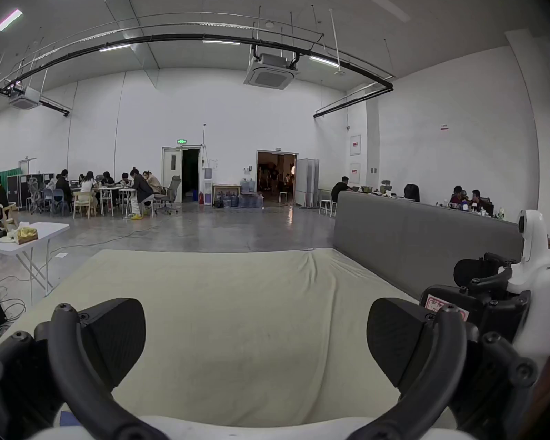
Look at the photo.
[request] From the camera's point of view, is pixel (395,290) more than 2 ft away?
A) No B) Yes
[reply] B)
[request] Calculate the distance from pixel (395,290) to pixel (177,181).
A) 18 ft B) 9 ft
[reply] A)
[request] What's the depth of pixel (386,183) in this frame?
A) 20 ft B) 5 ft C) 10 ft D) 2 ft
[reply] A)
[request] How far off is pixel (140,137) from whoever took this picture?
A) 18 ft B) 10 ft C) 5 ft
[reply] A)
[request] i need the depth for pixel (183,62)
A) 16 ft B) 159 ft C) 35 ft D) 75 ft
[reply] A)
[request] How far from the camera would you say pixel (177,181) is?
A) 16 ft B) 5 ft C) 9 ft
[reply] A)
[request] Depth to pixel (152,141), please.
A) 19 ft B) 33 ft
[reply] A)
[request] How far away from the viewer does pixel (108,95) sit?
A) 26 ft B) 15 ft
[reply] B)
